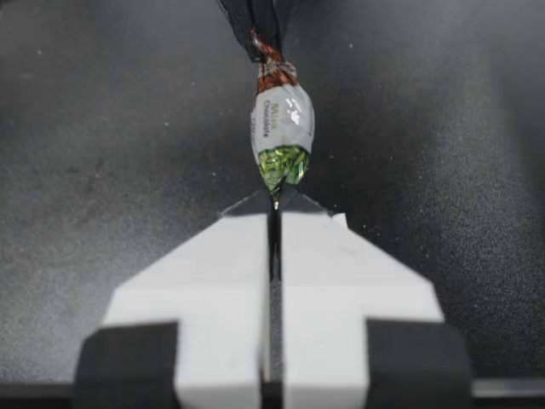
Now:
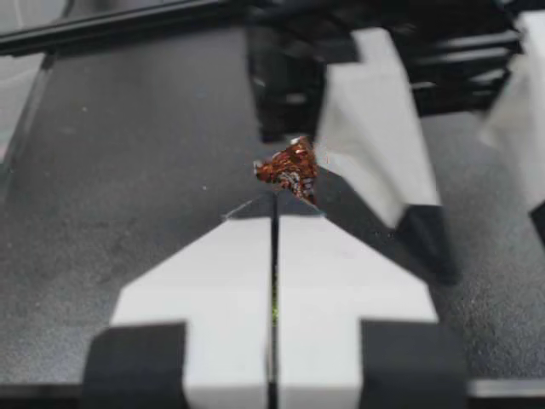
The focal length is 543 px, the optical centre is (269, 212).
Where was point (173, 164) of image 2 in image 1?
[133, 102]
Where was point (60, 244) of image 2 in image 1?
[35, 192]
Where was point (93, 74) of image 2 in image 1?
[41, 13]
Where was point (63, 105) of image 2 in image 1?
[16, 49]
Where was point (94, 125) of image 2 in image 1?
[50, 68]
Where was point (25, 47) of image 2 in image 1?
out of view
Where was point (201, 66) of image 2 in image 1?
out of view
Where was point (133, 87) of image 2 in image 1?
[83, 24]
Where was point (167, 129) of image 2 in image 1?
[123, 66]
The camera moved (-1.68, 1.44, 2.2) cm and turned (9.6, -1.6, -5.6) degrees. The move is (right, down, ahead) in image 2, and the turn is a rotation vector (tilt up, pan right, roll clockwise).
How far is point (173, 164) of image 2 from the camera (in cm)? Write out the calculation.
In image 1: (133, 102)
Lens distortion: small
Corrected for the turn = (133, 102) rotated by (-9.6, 1.6, 5.6) degrees = (158, 183)
Parallax in y = 183 - 164 = 19 px
Pixels from centre = 183 - 212 = -29 px
Depth = (focal length * move down - pixels from centre * move ahead) / parallax = (543 * 1.44 - (-29) * 2.2) / 19 = (781.92 - (-63.8)) / 19 = 845.72 / 19 = 44.5 cm
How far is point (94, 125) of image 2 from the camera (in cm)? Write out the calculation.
In image 1: (50, 68)
Lens distortion: small
Corrected for the turn = (50, 68) rotated by (-9.6, 1.6, 5.6) degrees = (84, 144)
Parallax in y = 144 - 125 = 19 px
Pixels from centre = 144 - 212 = -68 px
Depth = (focal length * move down - pixels from centre * move ahead) / parallax = (543 * 1.44 - (-68) * 2.2) / 19 = (781.92 - (-149.6)) / 19 = 931.52 / 19 = 49.0 cm
